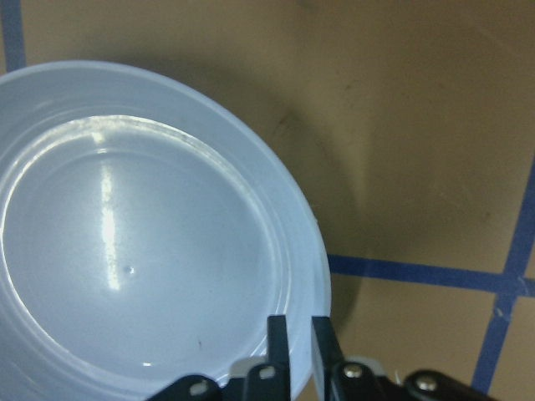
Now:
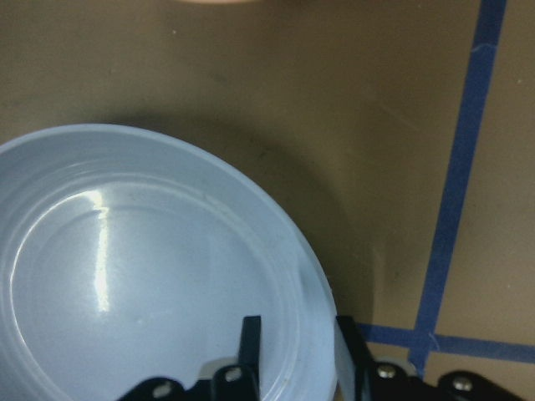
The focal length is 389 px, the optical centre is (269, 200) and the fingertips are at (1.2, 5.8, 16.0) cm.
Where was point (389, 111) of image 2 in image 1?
[493, 34]
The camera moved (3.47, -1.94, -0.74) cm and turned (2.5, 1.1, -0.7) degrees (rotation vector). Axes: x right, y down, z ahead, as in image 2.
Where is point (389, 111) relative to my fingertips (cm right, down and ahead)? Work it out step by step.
Same point in image 1: (493, 34)
Lens distortion: small
Without the rotation = (493, 34) rotated by (-2.5, -1.1, 0.7) degrees = (481, 58)
Shift in x = 481 - 389 = 92 px
Pixels from centre = 481 - 269 = 212 px
Depth = (focal length · move right - pixels from centre · move ahead) / shift = (389 · 3.47 - 212 · (-0.74)) / 92 = (1349.83 - (-156.88)) / 92 = 1506.71 / 92 = 16.4 cm
Right of the camera = (x - centre x) · depth / focal length = (389 - 269) · 16.4 / 389 = 5.1 cm
Down from the camera = (y - centre y) · depth / focal length = (111 - 200) · 16.4 / 389 = -3.8 cm
From the fingertips = (right, down, depth) - fingertips = (5.1, -3.8, 16.4) - (1.2, 5.8, 16.0) = (3.9, -9.6, 0.4) cm
Between the fingers? no
